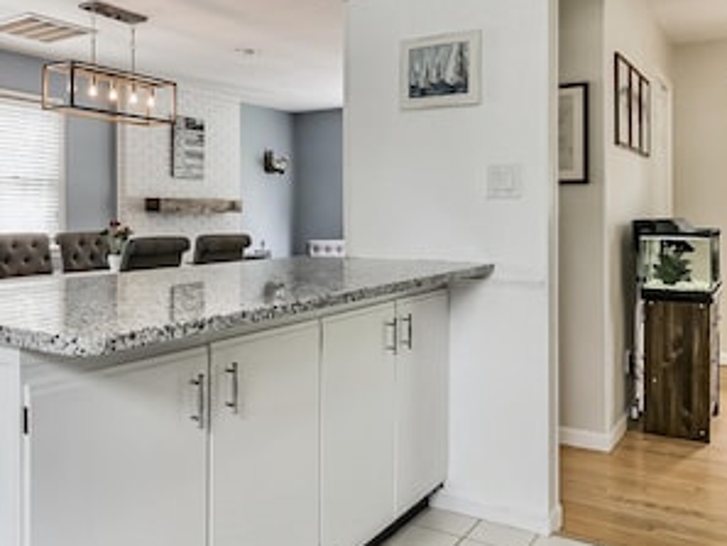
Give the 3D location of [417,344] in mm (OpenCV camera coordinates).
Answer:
(173, 241, 2598)

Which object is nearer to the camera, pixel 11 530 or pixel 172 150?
pixel 11 530

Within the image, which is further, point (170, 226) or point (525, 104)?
point (170, 226)

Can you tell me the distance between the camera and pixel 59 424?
4.16 ft

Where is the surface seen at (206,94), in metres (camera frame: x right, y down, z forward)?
(-1.71, -1.93, 7.52)

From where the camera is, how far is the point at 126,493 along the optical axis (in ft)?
4.67

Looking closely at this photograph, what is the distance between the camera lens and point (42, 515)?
4.10ft

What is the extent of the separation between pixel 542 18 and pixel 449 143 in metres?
0.55

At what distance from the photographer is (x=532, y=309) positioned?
2.72 metres

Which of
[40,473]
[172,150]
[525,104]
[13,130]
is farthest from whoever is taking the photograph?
[172,150]

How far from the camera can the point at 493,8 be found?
270cm

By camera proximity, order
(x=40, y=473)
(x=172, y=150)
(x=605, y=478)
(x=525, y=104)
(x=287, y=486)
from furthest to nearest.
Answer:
(x=172, y=150)
(x=605, y=478)
(x=525, y=104)
(x=287, y=486)
(x=40, y=473)

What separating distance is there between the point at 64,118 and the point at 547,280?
185 inches

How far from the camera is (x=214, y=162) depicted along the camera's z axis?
770 centimetres

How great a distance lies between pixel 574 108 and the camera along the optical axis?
12.2 feet

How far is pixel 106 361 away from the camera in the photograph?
1.36 metres

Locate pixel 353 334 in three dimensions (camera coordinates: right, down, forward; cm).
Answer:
(-4, 18, 219)

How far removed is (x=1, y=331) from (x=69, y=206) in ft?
17.0

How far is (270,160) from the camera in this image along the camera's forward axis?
8686 mm

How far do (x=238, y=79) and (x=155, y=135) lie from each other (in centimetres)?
99

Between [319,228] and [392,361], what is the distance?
7087mm

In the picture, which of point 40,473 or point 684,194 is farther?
point 684,194

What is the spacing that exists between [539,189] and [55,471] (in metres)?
1.94
